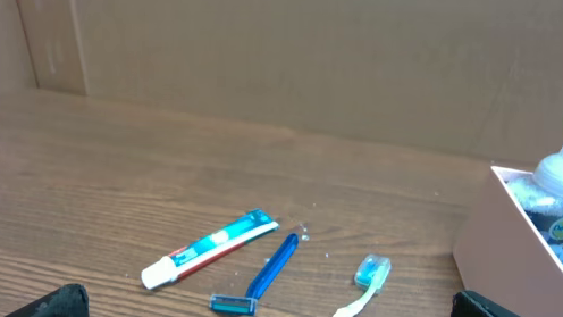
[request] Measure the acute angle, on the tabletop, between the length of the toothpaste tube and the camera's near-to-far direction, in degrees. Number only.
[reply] 39
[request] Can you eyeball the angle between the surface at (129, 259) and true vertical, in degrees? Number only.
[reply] 90
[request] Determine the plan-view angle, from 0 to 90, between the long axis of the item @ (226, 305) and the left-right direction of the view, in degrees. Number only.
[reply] 52
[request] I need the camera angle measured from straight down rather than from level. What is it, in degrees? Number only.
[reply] 62
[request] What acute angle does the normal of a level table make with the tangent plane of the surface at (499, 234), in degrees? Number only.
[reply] 1
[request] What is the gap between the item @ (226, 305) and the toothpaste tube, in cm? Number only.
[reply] 2.2
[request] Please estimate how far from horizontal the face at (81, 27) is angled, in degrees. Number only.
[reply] 89
